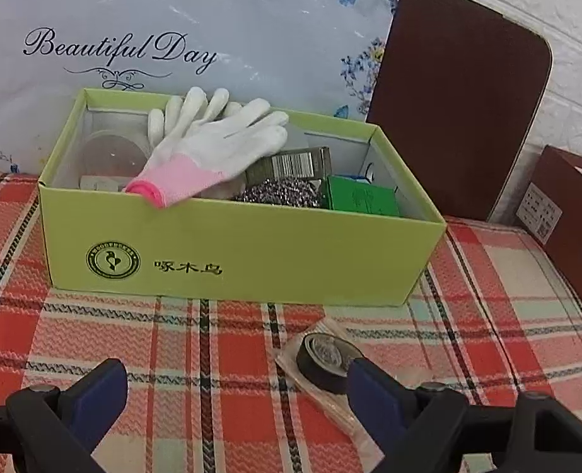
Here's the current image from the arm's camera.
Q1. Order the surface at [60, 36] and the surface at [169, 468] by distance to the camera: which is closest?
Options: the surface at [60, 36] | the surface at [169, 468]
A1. the surface at [169, 468]

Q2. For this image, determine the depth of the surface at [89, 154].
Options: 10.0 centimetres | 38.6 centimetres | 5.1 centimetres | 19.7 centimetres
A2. 38.6 centimetres

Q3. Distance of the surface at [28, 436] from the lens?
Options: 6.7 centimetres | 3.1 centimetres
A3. 6.7 centimetres

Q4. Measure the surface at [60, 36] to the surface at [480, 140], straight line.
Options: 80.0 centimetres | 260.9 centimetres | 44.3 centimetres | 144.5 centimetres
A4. 44.3 centimetres

